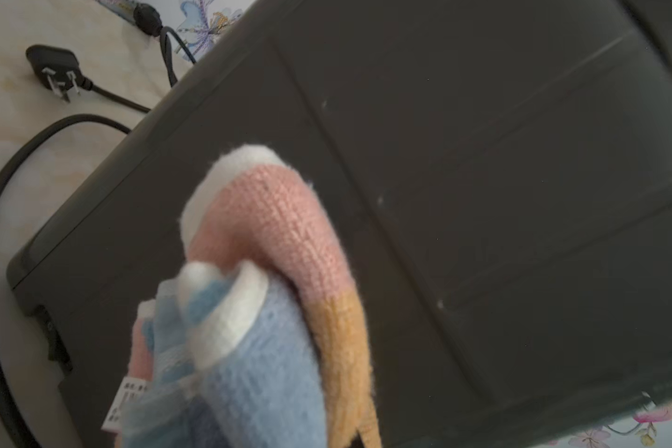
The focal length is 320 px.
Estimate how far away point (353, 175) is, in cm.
11.2
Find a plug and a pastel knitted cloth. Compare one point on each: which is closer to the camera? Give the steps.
Plug: pixel (54, 62), depth ≈ 24.8 cm
Pastel knitted cloth: pixel (254, 214), depth ≈ 6.3 cm
Comparison: 6.3 < 24.8
Closer to the camera: pastel knitted cloth
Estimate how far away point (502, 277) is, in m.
0.102
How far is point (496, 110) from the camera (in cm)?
9.7
